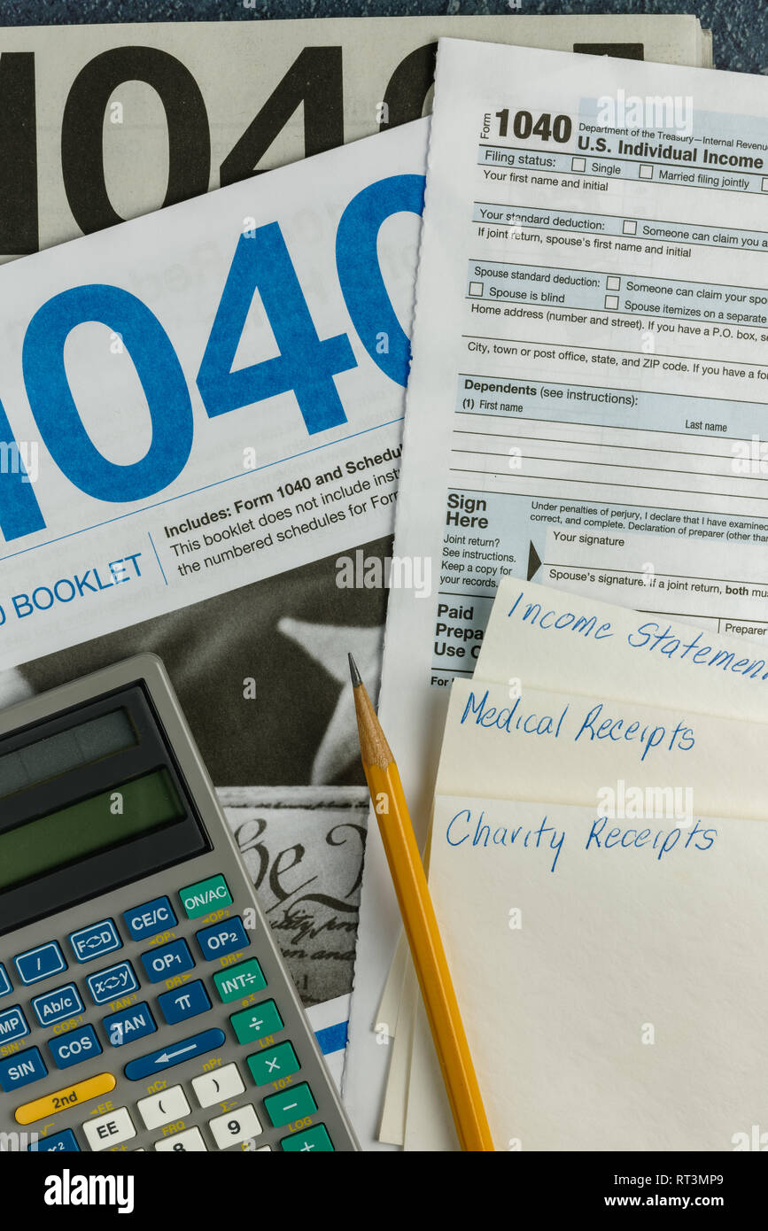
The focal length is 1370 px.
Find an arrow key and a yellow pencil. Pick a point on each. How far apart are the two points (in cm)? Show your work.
Arrow key: at (174, 1054), depth ~ 29.8 cm
Yellow pencil: at (420, 925), depth ~ 31.5 cm
Difference across the image ~ 5.9 cm
Depth difference = 31.5 - 29.8 = 1.7 cm
Straight-line distance = sqrt(difference across the image**2 + depth difference**2) = sqrt(5.9**2 + 1.7**2) = 6.1 cm
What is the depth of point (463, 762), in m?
0.323
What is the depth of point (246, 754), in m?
0.329
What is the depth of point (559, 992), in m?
0.318
